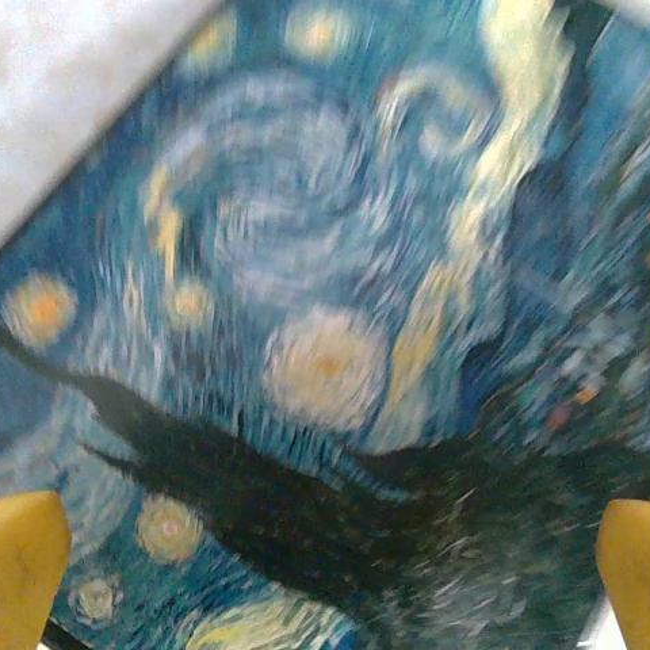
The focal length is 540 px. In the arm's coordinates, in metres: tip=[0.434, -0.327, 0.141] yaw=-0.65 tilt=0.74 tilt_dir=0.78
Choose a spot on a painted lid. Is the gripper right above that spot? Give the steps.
Painted lid: at (339, 339)
Where the gripper would land: (315, 513)
Gap right in the image ≈ 0.005 m
Gap up in the image ≈ 0.043 m
Image right, in the arm's axes = (cos(yaw), sin(yaw)) = (cos(-0.65), sin(-0.65)) = (0.796, -0.605)
Image up, in the arm's axes = (-sin(yaw), cos(yaw)) = (0.605, 0.796)
Move = gap right × image right + gap up × image up = 0.005 × (0.796, -0.605) + 0.043 × (0.605, 0.796) = (0.030, 0.031) m
Target = tip + move = (0.434, -0.327) + (0.030, 0.031) = (0.464, -0.296) m
Length of the move = √(0.030² + 0.031²) = 0.043 m
Lined up (within 0.02 m)? 0.043 ≥ 0.02, so no
